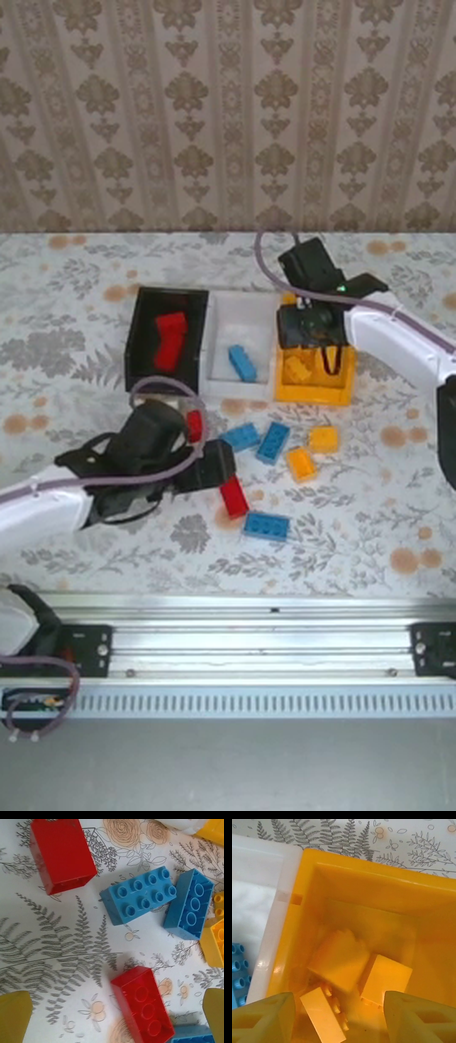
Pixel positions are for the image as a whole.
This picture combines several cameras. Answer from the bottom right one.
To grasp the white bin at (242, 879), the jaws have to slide left.
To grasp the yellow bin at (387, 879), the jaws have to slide right.
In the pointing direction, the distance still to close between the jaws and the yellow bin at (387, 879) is 4.9 centimetres.
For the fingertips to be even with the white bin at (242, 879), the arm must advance 12.7 centimetres.
